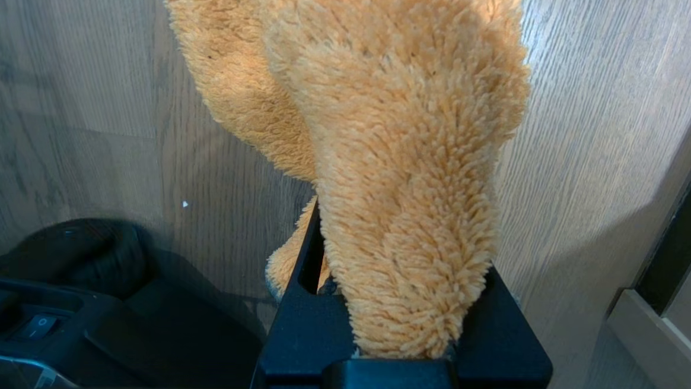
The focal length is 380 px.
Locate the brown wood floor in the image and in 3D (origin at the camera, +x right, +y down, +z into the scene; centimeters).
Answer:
(65, 93), at (-32.6, -11.7, 44.0)

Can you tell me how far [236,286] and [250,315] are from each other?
49 mm

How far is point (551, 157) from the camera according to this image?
1.353 ft

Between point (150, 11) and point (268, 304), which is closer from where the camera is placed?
point (150, 11)

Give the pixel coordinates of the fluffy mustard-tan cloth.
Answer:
(398,141)

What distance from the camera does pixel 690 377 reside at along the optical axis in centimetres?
38.0

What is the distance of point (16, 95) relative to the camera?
449 millimetres

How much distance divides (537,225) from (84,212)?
576 millimetres

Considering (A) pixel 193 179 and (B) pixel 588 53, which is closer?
(B) pixel 588 53

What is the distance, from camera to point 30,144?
1.551 feet

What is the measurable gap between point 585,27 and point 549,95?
70mm

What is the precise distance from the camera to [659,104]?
0.38 meters

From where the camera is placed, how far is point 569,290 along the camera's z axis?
1.567 feet

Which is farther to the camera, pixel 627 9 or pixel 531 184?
pixel 531 184

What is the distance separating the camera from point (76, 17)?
1.327 ft

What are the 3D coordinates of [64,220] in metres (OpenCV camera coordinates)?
(-0.378, 0.035, 0.512)

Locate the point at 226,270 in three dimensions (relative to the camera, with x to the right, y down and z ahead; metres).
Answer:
(-0.160, 0.102, 0.513)

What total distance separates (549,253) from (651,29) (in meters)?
0.26

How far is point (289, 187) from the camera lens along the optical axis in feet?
1.49
